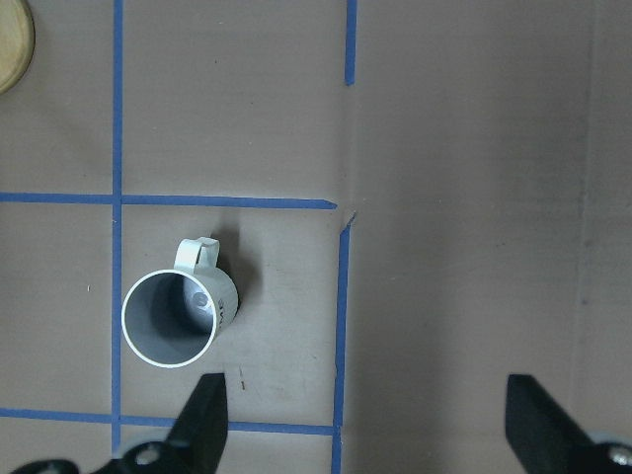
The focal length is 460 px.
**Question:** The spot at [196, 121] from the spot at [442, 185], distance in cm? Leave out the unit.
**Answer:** 25.4

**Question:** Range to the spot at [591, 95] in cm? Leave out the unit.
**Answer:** 44.5

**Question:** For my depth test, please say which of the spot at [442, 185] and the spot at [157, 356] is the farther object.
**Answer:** spot at [442, 185]

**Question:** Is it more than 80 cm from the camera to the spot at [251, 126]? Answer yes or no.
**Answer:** No

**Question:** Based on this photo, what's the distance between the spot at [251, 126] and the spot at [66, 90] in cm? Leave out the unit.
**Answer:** 19.1

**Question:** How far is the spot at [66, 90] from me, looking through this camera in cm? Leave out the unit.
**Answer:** 46.4

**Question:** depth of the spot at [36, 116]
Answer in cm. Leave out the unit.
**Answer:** 46.7

